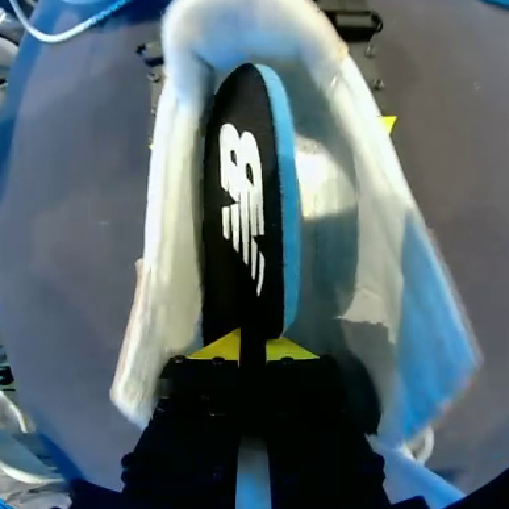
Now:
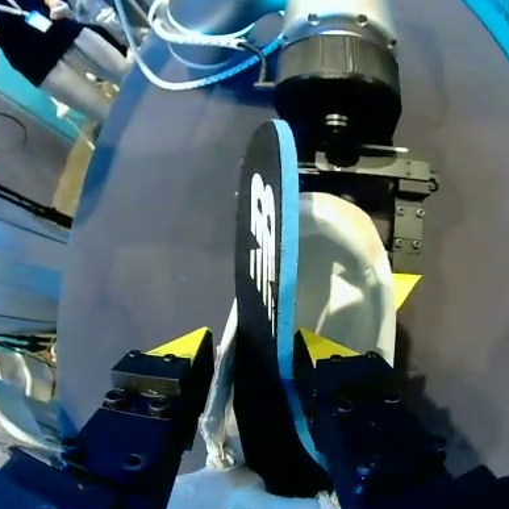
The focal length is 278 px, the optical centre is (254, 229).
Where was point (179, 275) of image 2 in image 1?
[100, 223]
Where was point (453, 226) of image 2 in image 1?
[409, 85]
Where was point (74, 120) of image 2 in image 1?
out of view
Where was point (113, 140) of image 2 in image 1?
[12, 111]
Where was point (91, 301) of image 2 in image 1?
[23, 295]
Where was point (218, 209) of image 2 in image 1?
[128, 131]
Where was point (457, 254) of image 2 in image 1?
[423, 112]
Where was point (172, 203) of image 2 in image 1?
[78, 145]
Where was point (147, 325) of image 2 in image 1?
[88, 300]
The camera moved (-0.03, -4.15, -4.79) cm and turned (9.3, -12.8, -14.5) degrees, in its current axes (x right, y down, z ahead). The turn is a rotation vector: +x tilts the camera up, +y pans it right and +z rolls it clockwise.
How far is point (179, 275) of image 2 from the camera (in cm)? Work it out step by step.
In image 1: (100, 223)
Lens distortion: too large to triangulate
Depth ~ 26.3 cm
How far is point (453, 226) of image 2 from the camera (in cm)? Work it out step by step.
In image 1: (409, 85)
Lens distortion: too large to triangulate
Depth ~ 18.4 cm
